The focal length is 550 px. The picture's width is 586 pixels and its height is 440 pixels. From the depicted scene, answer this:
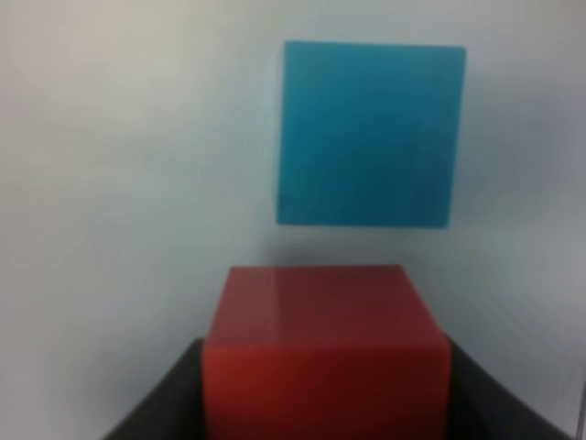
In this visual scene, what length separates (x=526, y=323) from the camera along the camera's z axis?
0.593ft

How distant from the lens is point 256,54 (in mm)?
156

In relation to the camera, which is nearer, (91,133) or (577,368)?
(577,368)

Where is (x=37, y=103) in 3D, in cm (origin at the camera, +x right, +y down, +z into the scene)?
(-7.0, -3.3, 15.3)

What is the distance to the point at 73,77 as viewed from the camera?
15.2cm

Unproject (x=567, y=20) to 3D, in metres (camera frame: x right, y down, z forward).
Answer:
(0.081, -0.059, 0.162)

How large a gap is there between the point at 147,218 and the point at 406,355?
9.0 centimetres

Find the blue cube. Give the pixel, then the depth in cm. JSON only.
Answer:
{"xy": [367, 133], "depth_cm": 12.6}

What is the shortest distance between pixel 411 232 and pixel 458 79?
0.056 m

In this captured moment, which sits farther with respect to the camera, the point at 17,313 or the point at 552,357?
the point at 17,313

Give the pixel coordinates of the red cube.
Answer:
[325, 352]

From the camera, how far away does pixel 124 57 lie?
15.3 centimetres

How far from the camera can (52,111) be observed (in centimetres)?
15.4

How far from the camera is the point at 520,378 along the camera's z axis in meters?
0.112

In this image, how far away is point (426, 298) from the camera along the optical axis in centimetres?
17.6

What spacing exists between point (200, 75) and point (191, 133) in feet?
0.053

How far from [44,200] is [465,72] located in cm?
12.7

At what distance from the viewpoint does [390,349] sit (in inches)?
4.06

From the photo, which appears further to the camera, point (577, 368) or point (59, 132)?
point (59, 132)
